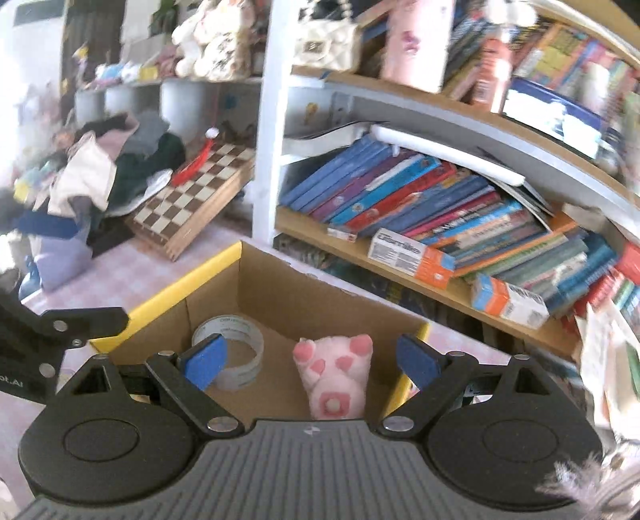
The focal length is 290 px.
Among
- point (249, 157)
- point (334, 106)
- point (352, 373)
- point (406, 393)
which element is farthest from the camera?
point (334, 106)

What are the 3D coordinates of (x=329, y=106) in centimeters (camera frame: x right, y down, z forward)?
(4.8, -38.1, 64.1)

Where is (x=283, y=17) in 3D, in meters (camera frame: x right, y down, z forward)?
(-0.041, -0.387, 0.345)

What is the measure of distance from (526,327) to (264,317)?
0.43 metres

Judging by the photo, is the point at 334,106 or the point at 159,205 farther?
the point at 334,106

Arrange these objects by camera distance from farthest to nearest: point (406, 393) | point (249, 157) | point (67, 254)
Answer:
point (249, 157) > point (67, 254) > point (406, 393)

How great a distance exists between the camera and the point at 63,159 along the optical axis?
1.755 ft

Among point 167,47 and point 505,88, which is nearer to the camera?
point 505,88

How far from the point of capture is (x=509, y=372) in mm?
71

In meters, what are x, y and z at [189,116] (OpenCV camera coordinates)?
(-0.347, -0.432, 0.736)

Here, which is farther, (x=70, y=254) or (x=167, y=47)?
(x=167, y=47)

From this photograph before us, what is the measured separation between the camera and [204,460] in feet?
0.14

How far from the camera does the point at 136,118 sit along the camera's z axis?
578 mm

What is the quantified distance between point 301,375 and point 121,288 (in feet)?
1.07

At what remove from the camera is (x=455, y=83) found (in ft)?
1.18

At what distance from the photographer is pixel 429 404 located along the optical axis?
63mm

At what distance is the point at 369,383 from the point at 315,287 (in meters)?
0.14

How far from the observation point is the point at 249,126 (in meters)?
0.76

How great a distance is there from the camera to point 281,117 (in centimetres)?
44.7

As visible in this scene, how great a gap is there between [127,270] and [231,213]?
0.929ft

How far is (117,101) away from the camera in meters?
0.79

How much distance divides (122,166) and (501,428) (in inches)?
26.49

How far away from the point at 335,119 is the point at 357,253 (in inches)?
14.34
